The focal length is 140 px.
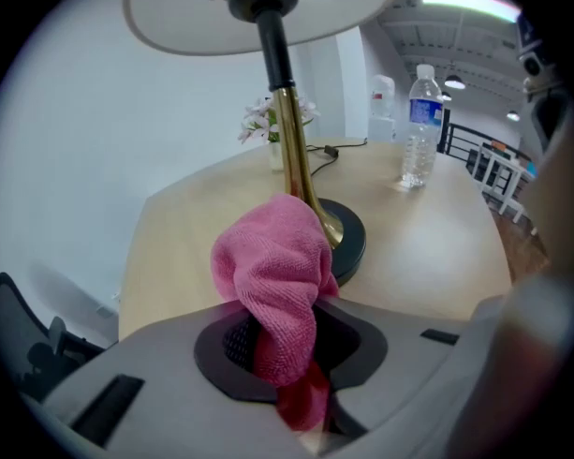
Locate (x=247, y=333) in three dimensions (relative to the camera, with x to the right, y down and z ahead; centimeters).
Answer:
(-2.2, 5.9, 6.9)

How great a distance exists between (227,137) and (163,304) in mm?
819

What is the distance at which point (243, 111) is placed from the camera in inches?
25.11

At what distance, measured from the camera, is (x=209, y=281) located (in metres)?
0.139

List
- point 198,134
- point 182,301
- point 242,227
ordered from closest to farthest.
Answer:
point 242,227 → point 182,301 → point 198,134

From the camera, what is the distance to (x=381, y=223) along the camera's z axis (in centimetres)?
16.5

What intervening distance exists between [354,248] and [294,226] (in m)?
0.067

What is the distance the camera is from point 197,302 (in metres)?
0.120

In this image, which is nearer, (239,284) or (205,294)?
(239,284)

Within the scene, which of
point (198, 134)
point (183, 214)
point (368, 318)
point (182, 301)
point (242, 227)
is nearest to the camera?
point (368, 318)

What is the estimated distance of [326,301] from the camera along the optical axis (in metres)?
0.085

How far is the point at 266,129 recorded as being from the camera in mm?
284

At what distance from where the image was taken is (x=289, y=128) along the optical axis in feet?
0.269

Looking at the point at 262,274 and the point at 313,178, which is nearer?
the point at 262,274

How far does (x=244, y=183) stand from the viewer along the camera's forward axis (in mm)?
344

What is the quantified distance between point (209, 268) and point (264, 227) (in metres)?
0.112

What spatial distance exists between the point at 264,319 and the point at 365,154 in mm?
525

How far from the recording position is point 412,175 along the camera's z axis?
0.218 metres

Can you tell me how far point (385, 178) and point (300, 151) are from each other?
0.264m

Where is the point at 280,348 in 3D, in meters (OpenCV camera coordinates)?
(-0.003, 0.065, 0.064)

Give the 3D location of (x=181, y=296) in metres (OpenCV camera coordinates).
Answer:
(-0.116, 0.075, 0.126)

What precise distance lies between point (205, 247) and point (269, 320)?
0.157 metres

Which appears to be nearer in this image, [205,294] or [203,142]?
[205,294]
